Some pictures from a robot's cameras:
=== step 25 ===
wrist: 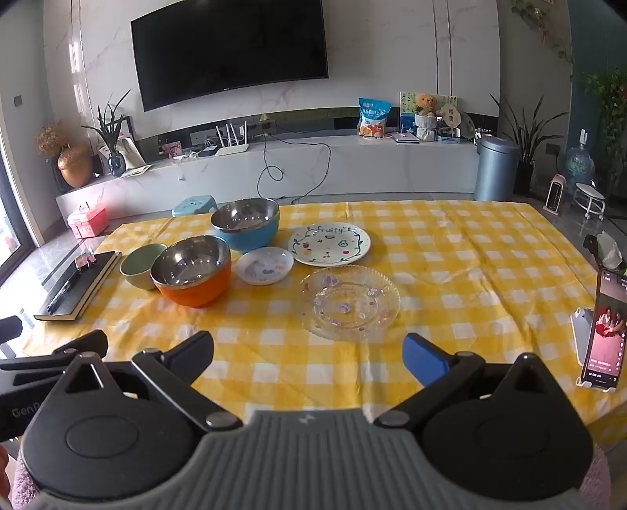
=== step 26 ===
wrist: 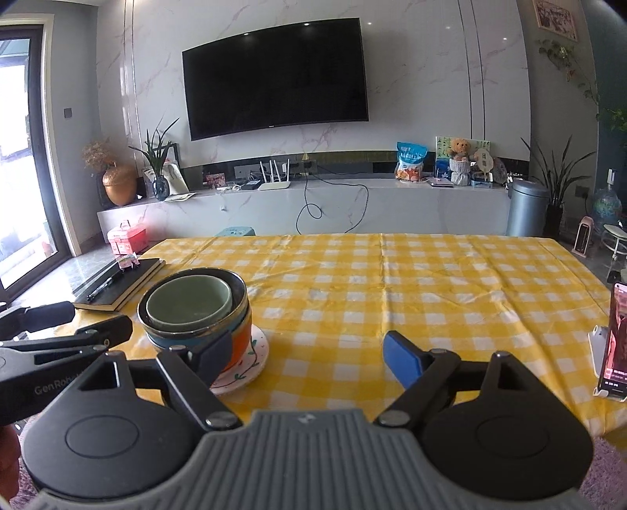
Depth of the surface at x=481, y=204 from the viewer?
about 148 cm
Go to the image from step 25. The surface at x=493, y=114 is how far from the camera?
about 146 cm
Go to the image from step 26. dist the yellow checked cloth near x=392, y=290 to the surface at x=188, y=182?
about 196 cm
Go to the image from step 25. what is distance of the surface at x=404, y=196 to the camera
about 158 cm
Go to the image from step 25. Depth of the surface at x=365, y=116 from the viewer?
about 154 cm
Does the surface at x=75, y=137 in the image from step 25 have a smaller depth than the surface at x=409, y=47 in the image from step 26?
no
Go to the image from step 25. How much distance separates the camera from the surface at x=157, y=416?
about 5 cm
